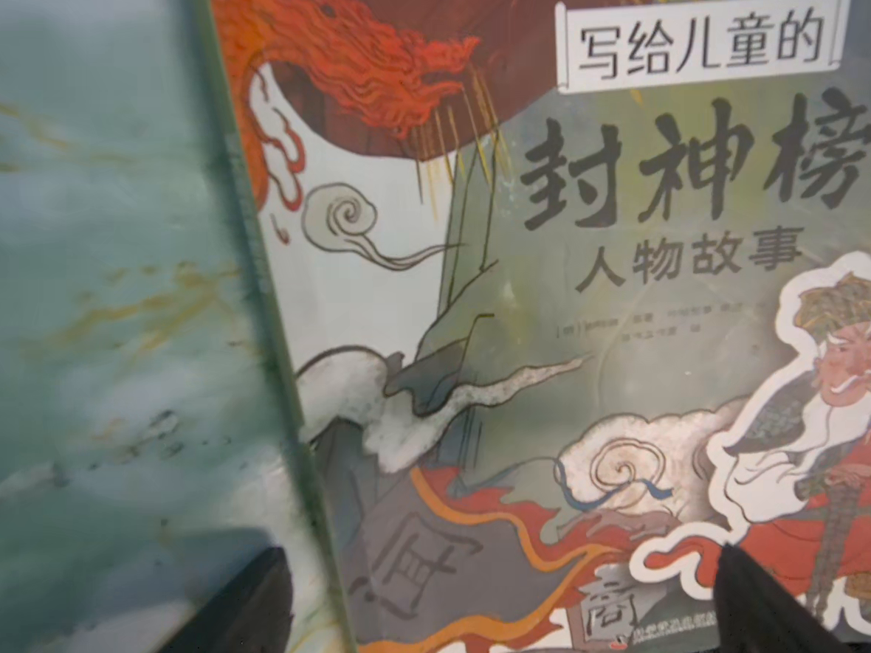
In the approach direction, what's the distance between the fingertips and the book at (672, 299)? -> 1.3in.
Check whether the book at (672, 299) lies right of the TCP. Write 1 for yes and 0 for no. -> 1
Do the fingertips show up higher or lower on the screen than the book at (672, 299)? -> Lower.
